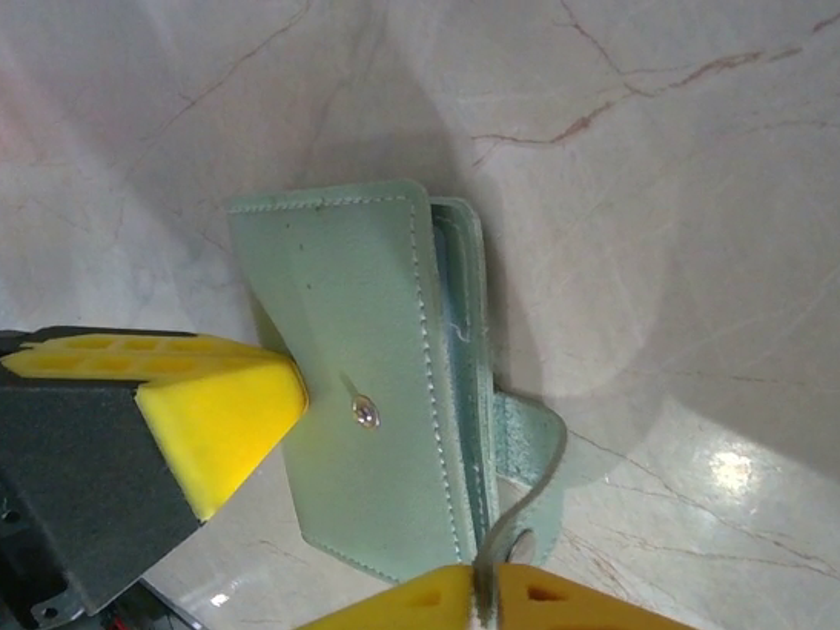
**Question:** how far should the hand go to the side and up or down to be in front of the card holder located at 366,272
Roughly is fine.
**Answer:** left 2 centimetres; up 3 centimetres

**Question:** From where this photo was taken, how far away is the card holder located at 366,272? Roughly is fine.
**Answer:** 13 centimetres

